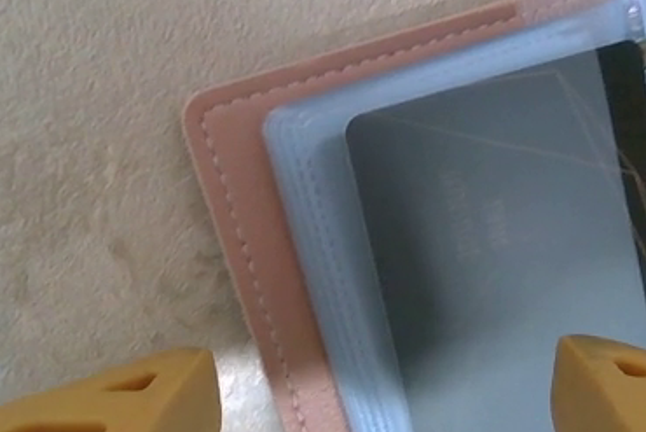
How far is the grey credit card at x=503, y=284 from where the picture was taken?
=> 12 centimeters.
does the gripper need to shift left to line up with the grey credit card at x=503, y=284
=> No.
